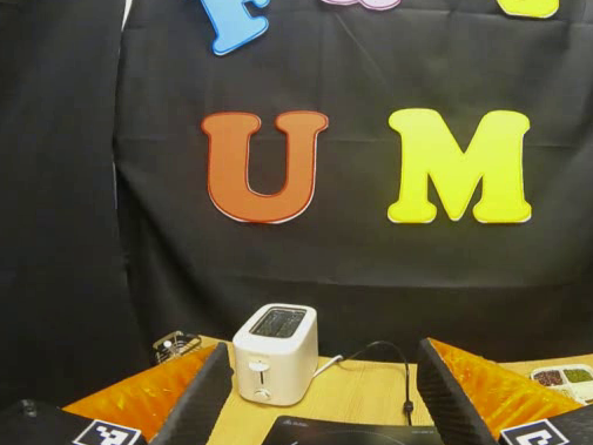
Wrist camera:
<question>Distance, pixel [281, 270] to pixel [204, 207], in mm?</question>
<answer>251 mm</answer>
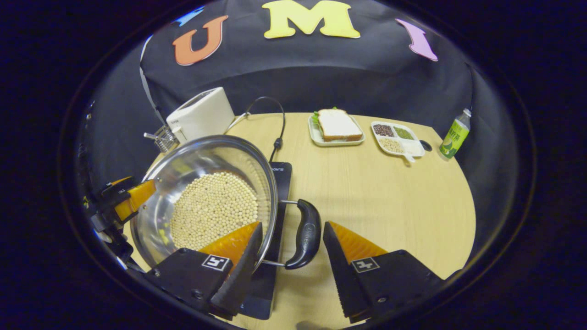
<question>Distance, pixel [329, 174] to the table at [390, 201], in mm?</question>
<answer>150 mm</answer>
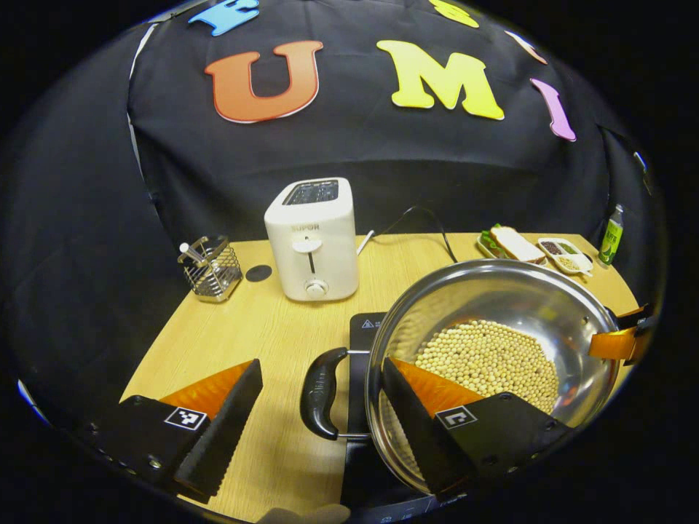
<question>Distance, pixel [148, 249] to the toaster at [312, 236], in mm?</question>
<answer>517 mm</answer>
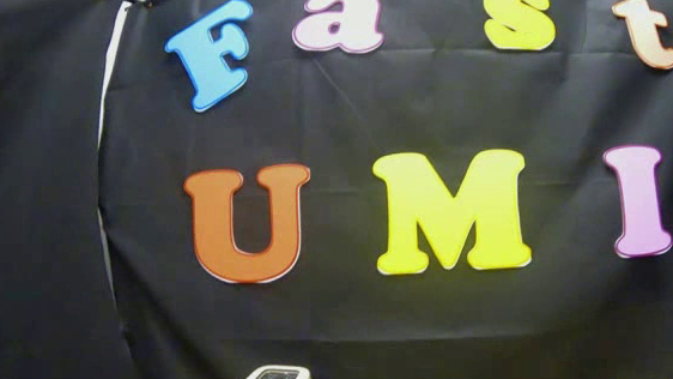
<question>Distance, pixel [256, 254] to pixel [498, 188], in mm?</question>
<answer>551 mm</answer>
